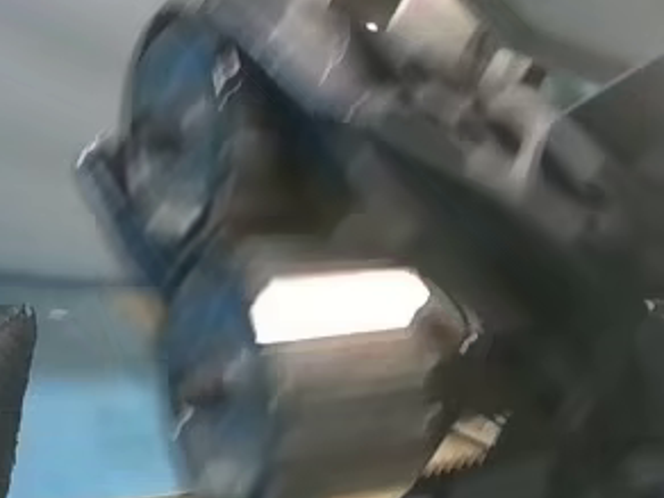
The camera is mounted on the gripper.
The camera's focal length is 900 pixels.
the spot at pixel (478, 212) camera distance (mm): 119
foreground pick, the spot at pixel (651, 17) vs the spot at pixel (446, 146): spot at pixel (446, 146)
depth reading for the spot at pixel (228, 387) (mm): 98
the spot at pixel (333, 469) depth (mm): 101
the spot at pixel (496, 151) distance from lens (mm): 121
